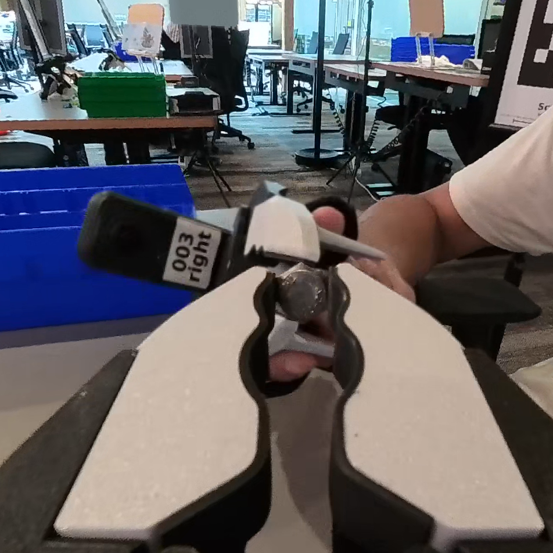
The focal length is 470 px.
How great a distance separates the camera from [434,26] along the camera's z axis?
2.318m

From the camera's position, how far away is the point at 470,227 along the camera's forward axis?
495mm

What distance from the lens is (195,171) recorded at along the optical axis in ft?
12.233

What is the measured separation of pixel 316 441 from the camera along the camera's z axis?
32.0cm

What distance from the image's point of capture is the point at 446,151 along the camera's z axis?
4.196 m

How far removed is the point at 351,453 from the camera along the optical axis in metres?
0.071

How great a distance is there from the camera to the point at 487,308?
0.574m

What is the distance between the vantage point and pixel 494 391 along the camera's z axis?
81 millimetres
